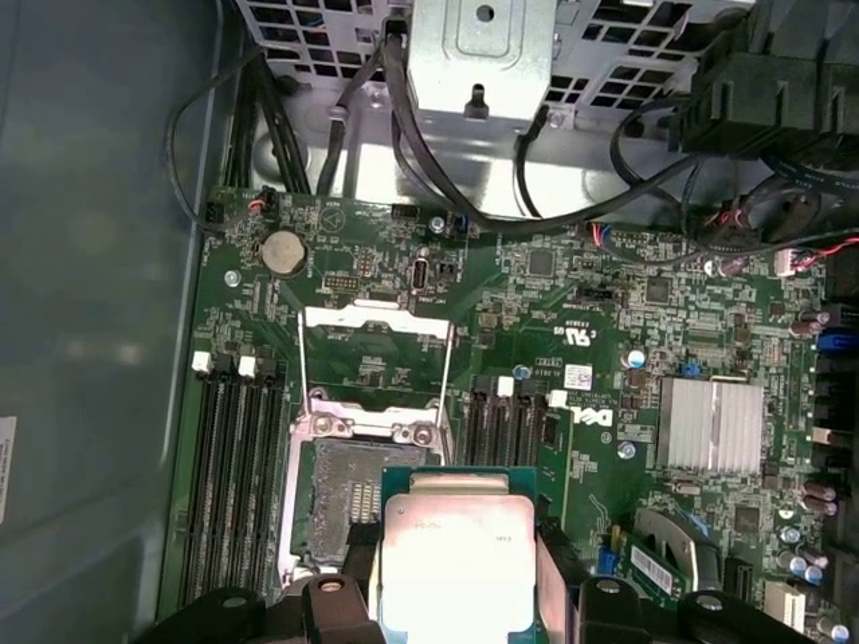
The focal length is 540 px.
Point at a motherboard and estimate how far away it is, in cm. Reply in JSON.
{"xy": [371, 336], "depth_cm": 25.3}
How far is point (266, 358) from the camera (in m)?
0.23
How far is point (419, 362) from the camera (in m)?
0.25
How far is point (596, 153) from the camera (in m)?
0.28
